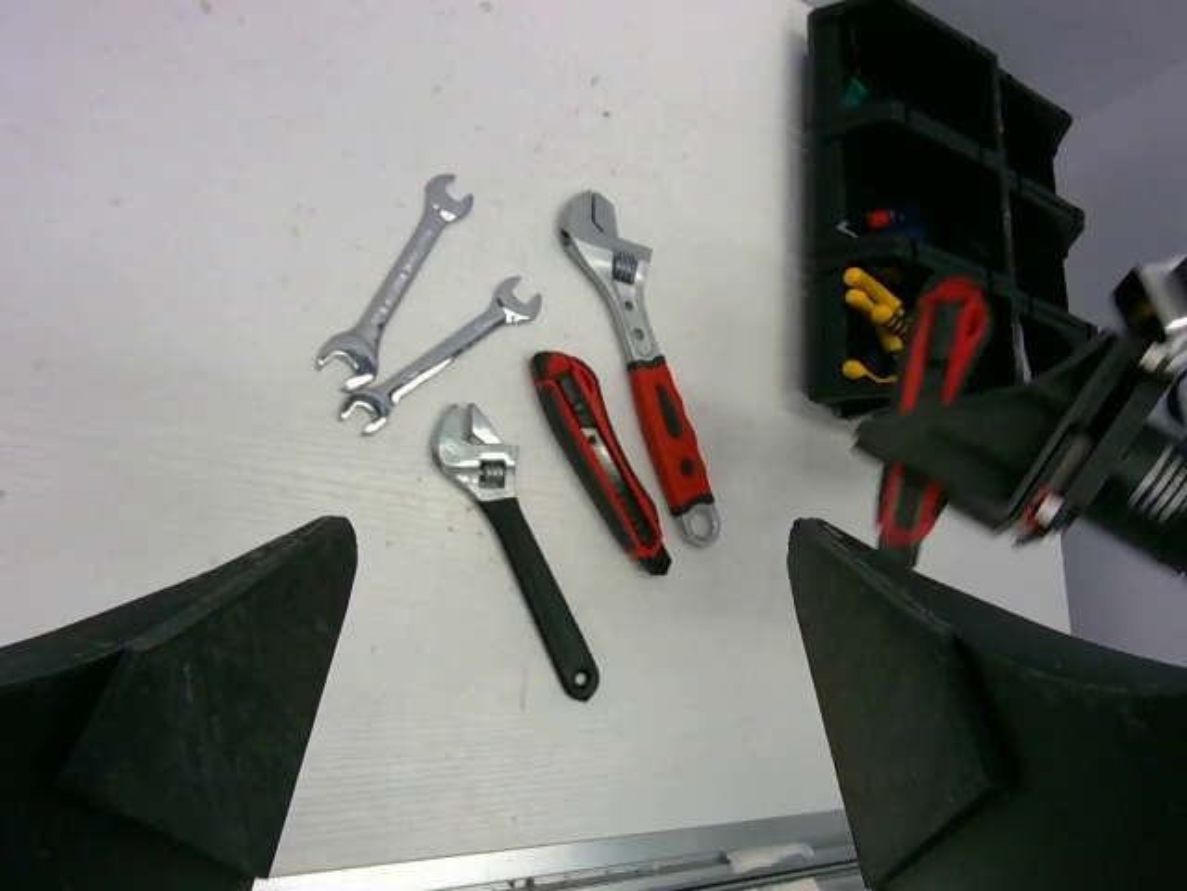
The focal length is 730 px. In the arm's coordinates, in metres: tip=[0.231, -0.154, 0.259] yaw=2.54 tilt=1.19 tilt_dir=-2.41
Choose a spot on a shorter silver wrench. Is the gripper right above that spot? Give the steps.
Shorter silver wrench: pixel (377, 400)
Where the gripper would land: (335, 594)
Offset right in the image ≈ 0.013 m
Offset up in the image ≈ 0.106 m
Image right, in the arm's axes = (cos(yaw), sin(yaw)) = (cos(2.54), sin(2.54)) = (-0.824, 0.566)
Image up, in the arm's axes = (-sin(yaw), cos(yaw)) = (-0.566, -0.824)
Move = offset right × image right + offset up × image up = 0.013 × (-0.824, 0.566) + 0.106 × (-0.566, -0.824) = (-0.071, -0.080) m
Goal = tip + move = (0.231, -0.154) + (-0.071, -0.080) = (0.160, -0.234) m
Length of the move = √((-0.071)² + (-0.080)²) = 0.107 m
Lined up (within 0.02 m)? 0.107 ≥ 0.02, so no
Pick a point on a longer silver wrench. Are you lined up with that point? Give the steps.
Longer silver wrench: pixel (357, 344)
Where the gripper would land: (335, 594)
Offset right in the image ≈ 0.000 m
Offset up in the image ≈ 0.137 m
Image right, in the arm's axes = (cos(yaw), sin(yaw)) = (cos(2.54), sin(2.54)) = (-0.824, 0.566)
Image up, in the arm's axes = (-sin(yaw), cos(yaw)) = (-0.566, -0.824)
Move = offset right × image right + offset up × image up = 0.000 × (-0.824, 0.566) + 0.137 × (-0.566, -0.824) = (-0.078, -0.113) m
Goal = tip + move = (0.231, -0.154) + (-0.078, -0.113) = (0.153, -0.267) m
Length of the move = √((-0.078)² + (-0.113)²) = 0.137 m
Lined up (within 0.02 m)? 0.137 ≥ 0.02, so no
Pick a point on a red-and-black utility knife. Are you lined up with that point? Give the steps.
Red-and-black utility knife: pixel (566, 388)
Where the gripper would land: (335, 594)
Offset right in the image ≈ 0.123 m
Offset up in the image ≈ 0.126 m
Image right, in the arm's axes = (cos(yaw), sin(yaw)) = (cos(2.54), sin(2.54)) = (-0.824, 0.566)
Image up, in the arm's axes = (-sin(yaw), cos(yaw)) = (-0.566, -0.824)
Move = offset right × image right + offset up × image up = 0.123 × (-0.824, 0.566) + 0.126 × (-0.566, -0.824) = (-0.173, -0.034) m
Goal = tip + move = (0.231, -0.154) + (-0.173, -0.034) = (0.058, -0.188) m
Length of the move = √((-0.173)² + (-0.034)²) = 0.176 m
Lined up (within 0.02 m)? 0.176 ≥ 0.02, so no
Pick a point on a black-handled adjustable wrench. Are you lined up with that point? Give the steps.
Black-handled adjustable wrench: pixel (472, 455)
Where the gripper would land: (335, 594)
Offset right in the image ≈ 0.067 m
Offset up in the image ≈ 0.079 m
Image right, in the arm's axes = (cos(yaw), sin(yaw)) = (cos(2.54), sin(2.54)) = (-0.824, 0.566)
Image up, in the arm's axes = (-sin(yaw), cos(yaw)) = (-0.566, -0.824)
Move = offset right × image right + offset up × image up = 0.067 × (-0.824, 0.566) + 0.079 × (-0.566, -0.824) = (-0.100, -0.027) m
Goal = tip + move = (0.231, -0.154) + (-0.100, -0.027) = (0.131, -0.181) m
Length of the move = √((-0.100)² + (-0.027)²) = 0.104 m
Lined up (within 0.02 m)? 0.104 ≥ 0.02, so no
